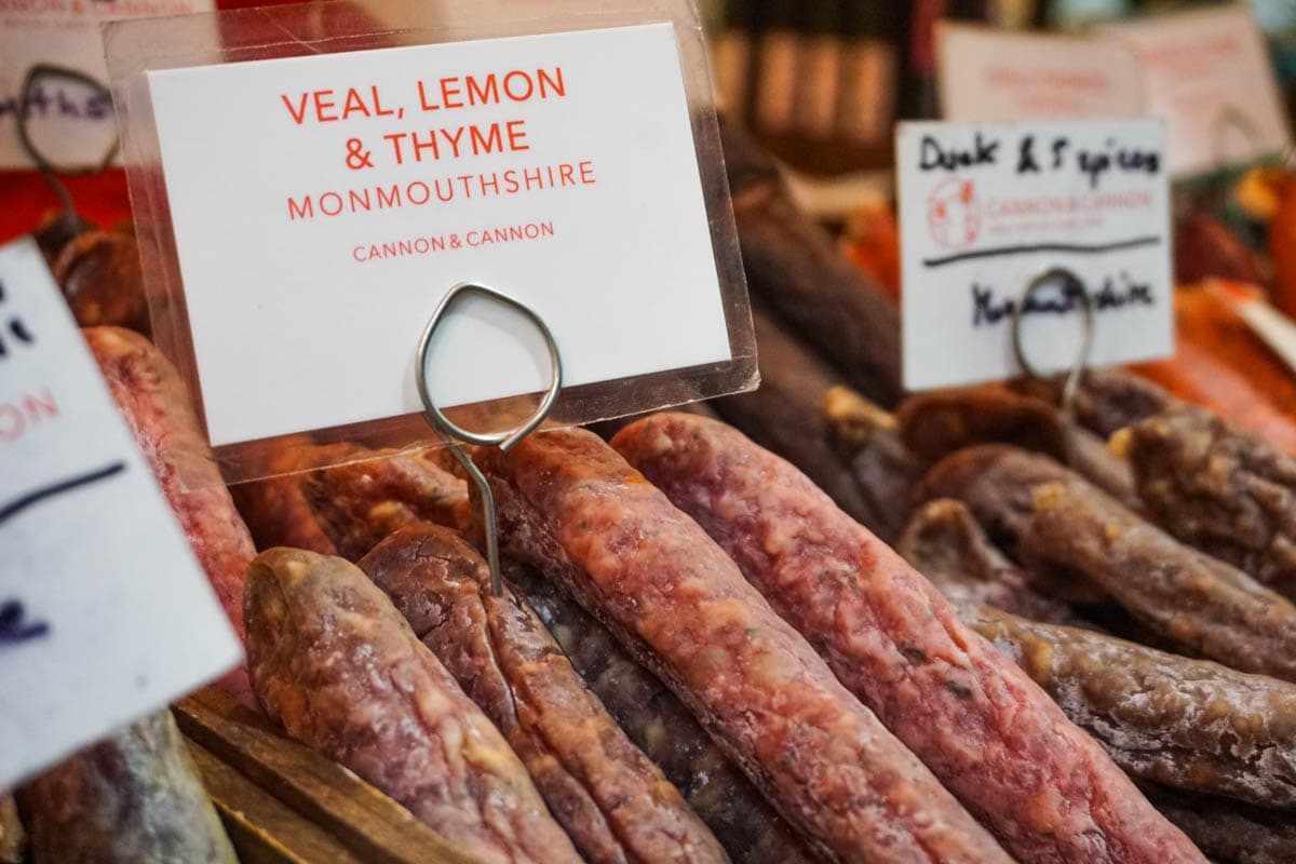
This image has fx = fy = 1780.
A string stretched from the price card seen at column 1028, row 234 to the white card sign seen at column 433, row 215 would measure 20.9 cm.
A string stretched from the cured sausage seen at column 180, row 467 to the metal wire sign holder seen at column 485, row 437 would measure 6.4 cm.
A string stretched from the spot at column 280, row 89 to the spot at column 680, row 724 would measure 14.8 cm.
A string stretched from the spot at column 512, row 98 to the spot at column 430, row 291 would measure 4.4 cm.
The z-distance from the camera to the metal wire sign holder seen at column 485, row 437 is 35.2 cm.
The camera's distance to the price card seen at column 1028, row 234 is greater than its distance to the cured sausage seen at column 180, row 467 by 13.6 cm.
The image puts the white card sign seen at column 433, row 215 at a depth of 35.2 cm.
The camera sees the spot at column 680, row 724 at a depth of 35.5 cm.
